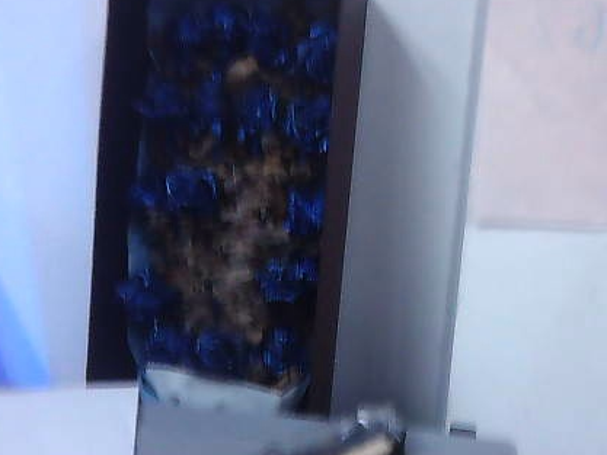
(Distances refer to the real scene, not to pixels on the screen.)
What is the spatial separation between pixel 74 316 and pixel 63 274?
0.168 ft

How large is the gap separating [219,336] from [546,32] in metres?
0.362

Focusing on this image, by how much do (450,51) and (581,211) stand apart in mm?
251

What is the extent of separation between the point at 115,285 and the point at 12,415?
0.722 feet

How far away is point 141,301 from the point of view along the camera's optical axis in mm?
614

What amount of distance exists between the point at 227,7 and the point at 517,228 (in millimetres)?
345

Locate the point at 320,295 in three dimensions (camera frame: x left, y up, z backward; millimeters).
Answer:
(-15, -60, -577)

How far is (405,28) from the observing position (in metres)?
0.663

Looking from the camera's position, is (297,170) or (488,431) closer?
(488,431)

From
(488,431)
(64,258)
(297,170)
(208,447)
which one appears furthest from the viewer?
(64,258)

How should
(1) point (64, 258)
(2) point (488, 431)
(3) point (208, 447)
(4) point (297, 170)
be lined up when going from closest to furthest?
(3) point (208, 447)
(2) point (488, 431)
(4) point (297, 170)
(1) point (64, 258)

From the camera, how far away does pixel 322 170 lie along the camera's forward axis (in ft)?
2.007

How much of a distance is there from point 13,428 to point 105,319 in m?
0.219

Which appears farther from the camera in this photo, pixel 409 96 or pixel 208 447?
pixel 409 96

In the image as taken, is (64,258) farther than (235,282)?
Yes

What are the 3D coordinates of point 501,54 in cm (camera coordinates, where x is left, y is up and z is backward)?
(-14.1, 12.3, -46.7)

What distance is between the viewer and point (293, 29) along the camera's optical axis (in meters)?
0.616

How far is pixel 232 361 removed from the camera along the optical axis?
1.921ft

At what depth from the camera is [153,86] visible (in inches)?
25.07

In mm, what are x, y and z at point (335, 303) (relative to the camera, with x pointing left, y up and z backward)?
(-28, -67, -580)

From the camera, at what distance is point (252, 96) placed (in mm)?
625

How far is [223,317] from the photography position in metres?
0.604

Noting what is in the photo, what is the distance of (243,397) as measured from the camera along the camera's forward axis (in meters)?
0.575
